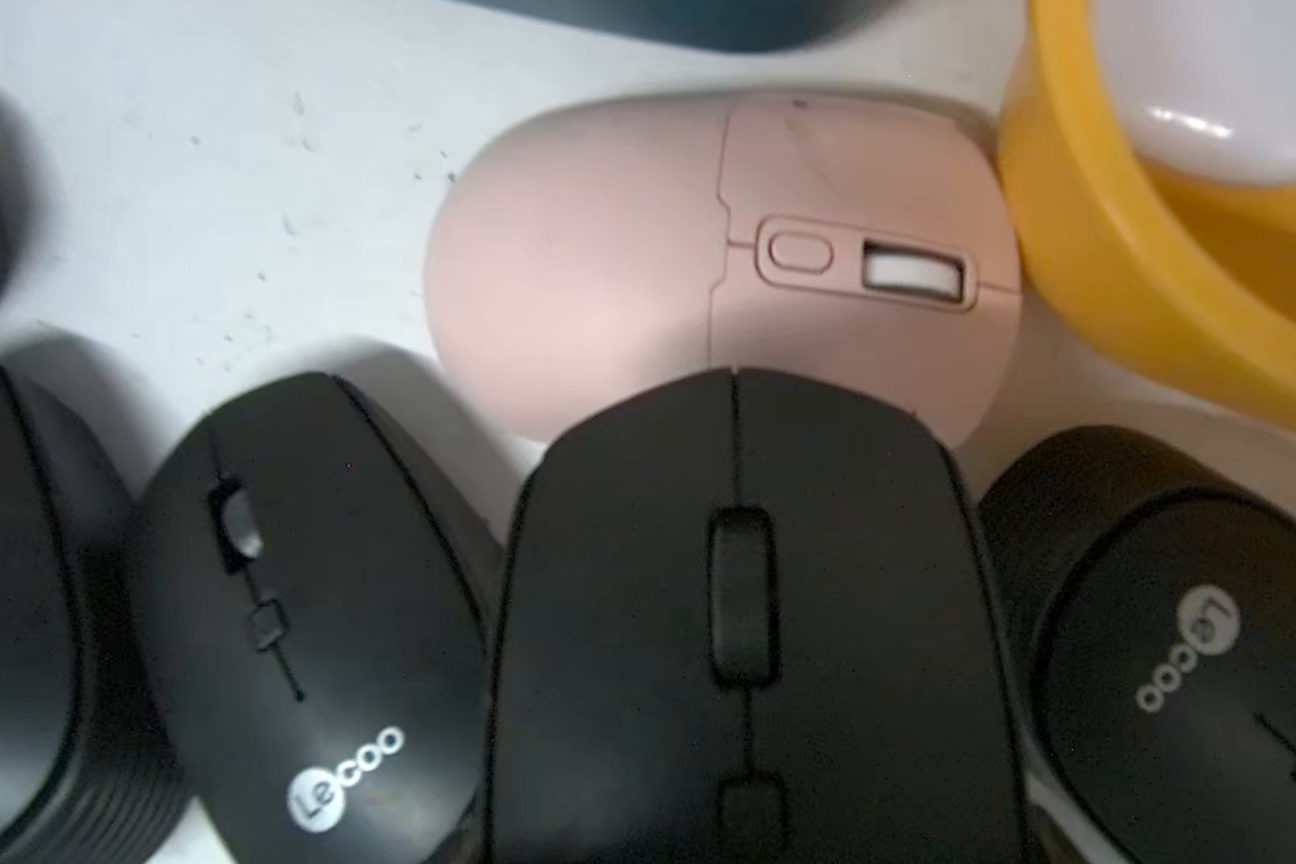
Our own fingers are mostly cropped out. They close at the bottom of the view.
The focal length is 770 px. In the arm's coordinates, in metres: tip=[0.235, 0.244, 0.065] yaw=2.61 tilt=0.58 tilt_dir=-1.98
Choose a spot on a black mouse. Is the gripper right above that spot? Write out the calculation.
Black mouse: pixel (751, 633)
Going straight down, the gripper lands at: (764, 843)
Error right in the picture ≈ 0.000 m
Error up in the picture ≈ 0.027 m
Picture right, in the arm's axes = (cos(yaw), sin(yaw)) = (cos(2.61), sin(2.61)) = (-0.862, 0.507)
Picture up, in the arm's axes = (-sin(yaw), cos(yaw)) = (-0.507, -0.862)
Move = error right × picture right + error up × picture up = 0.000 × (-0.862, 0.507) + 0.027 × (-0.507, -0.862) = (-0.014, -0.023) m
New position = tip + move = (0.235, 0.244) + (-0.014, -0.023) = (0.221, 0.221) m
Distance to move = √((-0.014)² + (-0.023)²) = 0.027 m
Lined up (within 0.02 m)? 0.027 ≥ 0.02, so no
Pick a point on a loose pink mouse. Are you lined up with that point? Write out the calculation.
Loose pink mouse: pixel (713, 265)
Going straight down, the gripper lands at: (764, 843)
Error right in the picture ≈ -0.009 m
Error up in the picture ≈ 0.072 m
Picture right, in the arm's axes = (cos(yaw), sin(yaw)) = (cos(2.61), sin(2.61)) = (-0.862, 0.507)
Picture up, in the arm's axes = (-sin(yaw), cos(yaw)) = (-0.507, -0.862)
Move = error right × picture right + error up × picture up = -0.009 × (-0.862, 0.507) + 0.072 × (-0.507, -0.862) = (-0.029, -0.067) m
New position = tip + move = (0.235, 0.244) + (-0.029, -0.067) = (0.206, 0.177) m
Distance to move = √((-0.029)² + (-0.067)²) = 0.073 m
Lined up (within 0.02 m)? 0.073 ≥ 0.02, so no
